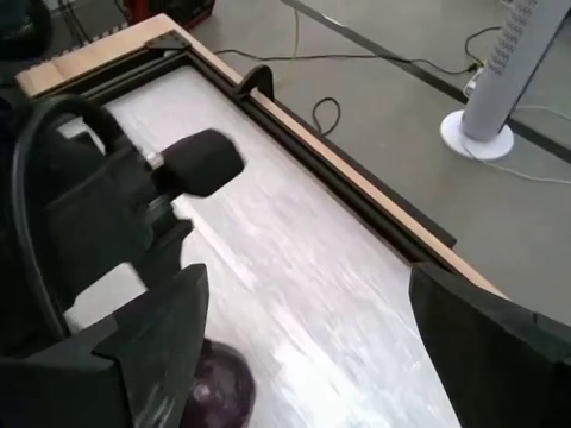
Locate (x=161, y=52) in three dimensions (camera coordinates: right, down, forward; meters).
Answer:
(-0.225, -0.291, 0.694)

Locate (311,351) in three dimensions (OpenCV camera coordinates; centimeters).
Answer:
(2.6, 14.0, 39.4)

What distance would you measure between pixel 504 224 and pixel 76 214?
1.684 m

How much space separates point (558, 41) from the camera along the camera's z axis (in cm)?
224.9

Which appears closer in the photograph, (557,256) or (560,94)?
(557,256)

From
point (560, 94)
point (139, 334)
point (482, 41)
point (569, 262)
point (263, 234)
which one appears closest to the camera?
point (139, 334)

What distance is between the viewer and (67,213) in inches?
4.70

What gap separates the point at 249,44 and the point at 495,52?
144.8cm

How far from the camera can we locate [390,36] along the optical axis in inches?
95.24

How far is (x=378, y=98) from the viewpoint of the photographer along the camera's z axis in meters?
2.025

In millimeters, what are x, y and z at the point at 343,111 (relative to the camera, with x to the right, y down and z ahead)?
(290, -518, 1971)

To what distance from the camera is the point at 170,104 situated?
0.625m

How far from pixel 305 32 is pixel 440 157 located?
1273 millimetres

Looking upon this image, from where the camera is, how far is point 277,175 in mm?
530

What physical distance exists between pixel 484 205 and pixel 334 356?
56.26 inches

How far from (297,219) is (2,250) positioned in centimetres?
37.6

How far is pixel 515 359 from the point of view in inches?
2.64

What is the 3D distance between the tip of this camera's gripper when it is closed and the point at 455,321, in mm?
39

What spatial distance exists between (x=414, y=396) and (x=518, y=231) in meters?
1.382

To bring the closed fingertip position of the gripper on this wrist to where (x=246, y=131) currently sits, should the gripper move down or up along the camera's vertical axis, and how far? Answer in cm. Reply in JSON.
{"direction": "up", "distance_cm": 14.4}

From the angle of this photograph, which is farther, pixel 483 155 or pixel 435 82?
pixel 435 82

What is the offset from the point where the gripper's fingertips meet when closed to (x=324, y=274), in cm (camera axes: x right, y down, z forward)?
(3.7, 4.9, 33.4)

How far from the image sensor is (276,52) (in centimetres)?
233.6

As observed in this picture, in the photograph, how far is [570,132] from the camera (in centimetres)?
181.1

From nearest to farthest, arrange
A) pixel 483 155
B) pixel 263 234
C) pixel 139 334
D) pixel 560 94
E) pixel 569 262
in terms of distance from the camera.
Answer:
pixel 139 334 < pixel 263 234 < pixel 569 262 < pixel 483 155 < pixel 560 94

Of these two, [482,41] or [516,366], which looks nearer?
[516,366]

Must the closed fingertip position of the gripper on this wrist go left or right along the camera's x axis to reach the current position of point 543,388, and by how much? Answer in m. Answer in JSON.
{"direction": "right", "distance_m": 0.034}
